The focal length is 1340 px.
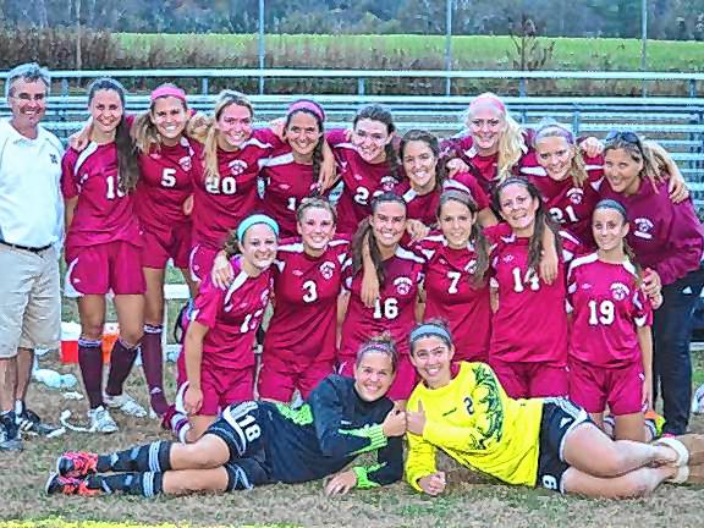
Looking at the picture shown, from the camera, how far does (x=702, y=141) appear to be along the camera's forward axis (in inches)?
550

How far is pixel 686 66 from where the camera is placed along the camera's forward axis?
16.8m

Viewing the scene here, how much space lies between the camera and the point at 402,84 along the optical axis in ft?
53.8

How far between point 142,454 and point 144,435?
42.8 inches

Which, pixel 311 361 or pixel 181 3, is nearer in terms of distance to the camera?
pixel 311 361

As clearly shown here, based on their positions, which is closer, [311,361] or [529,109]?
[311,361]

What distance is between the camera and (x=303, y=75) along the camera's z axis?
489 inches

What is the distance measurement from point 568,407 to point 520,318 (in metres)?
0.57

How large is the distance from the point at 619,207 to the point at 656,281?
397 millimetres

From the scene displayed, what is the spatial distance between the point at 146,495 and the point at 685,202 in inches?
109

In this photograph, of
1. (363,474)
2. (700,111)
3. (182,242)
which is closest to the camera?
(363,474)

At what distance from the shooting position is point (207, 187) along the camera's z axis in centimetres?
648

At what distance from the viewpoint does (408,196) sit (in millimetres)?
6315

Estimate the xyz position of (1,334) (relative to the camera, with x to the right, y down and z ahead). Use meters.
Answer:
(-1.63, 0.33, 6.28)

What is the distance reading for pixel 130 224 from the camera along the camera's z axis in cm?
657

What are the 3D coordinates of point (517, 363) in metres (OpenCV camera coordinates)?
(0.74, 0.45, 6.01)

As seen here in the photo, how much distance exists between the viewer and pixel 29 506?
17.5ft

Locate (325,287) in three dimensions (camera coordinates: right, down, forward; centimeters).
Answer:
(-12, 11, 614)

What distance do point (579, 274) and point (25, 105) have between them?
2634 millimetres

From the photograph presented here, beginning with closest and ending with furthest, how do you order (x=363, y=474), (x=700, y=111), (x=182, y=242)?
(x=363, y=474)
(x=182, y=242)
(x=700, y=111)

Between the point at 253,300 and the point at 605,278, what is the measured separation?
1.57 metres

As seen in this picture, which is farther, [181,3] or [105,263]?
[181,3]

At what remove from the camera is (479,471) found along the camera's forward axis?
5.64 m
